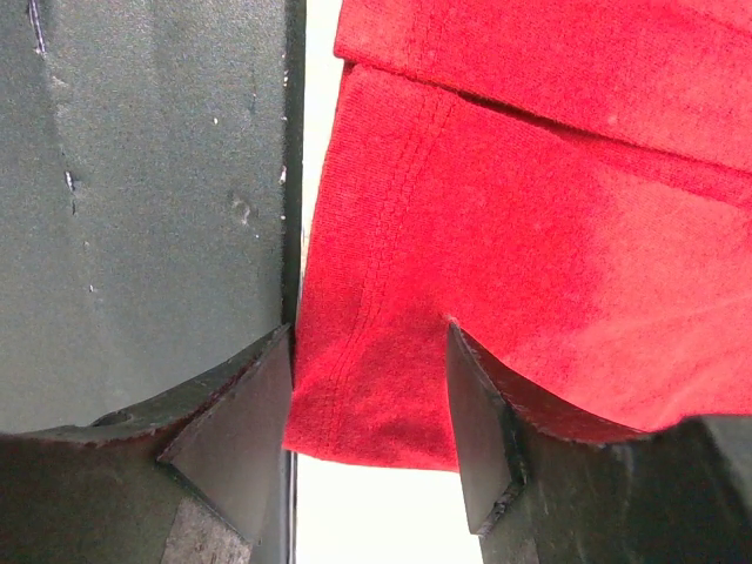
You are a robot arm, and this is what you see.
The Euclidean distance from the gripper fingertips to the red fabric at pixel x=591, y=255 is 74 mm.
